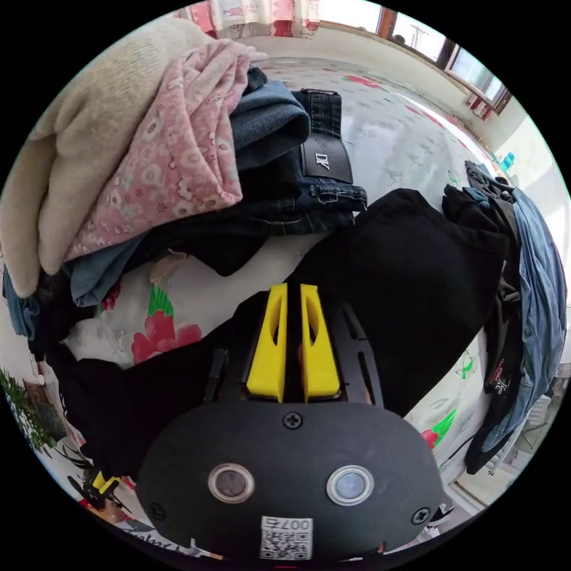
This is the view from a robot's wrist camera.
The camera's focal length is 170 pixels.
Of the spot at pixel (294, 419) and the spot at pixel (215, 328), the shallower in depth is the spot at pixel (294, 419).
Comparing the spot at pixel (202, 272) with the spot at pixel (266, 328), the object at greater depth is the spot at pixel (202, 272).
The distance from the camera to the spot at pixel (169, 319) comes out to 18cm.
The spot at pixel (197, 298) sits 19cm from the camera.
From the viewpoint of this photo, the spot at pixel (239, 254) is 18cm away.
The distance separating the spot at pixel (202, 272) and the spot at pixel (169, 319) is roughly 7cm.
